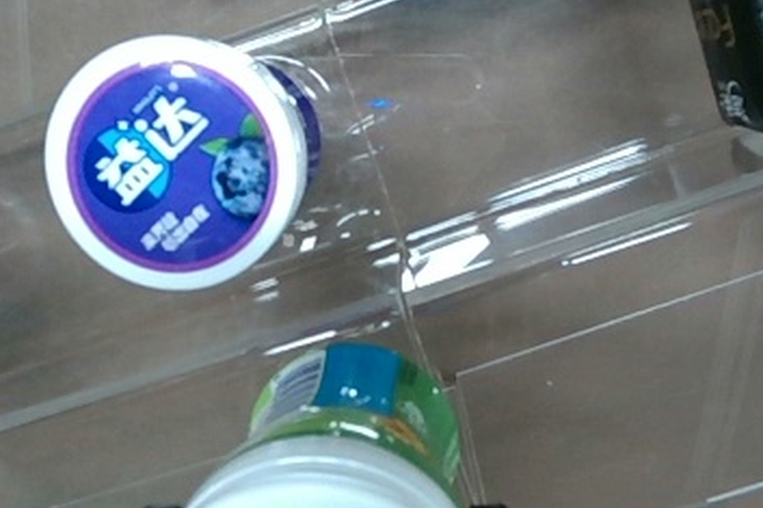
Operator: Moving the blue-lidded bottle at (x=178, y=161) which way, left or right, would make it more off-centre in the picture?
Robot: left
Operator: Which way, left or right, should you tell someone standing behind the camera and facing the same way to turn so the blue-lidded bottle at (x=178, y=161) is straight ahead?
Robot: left
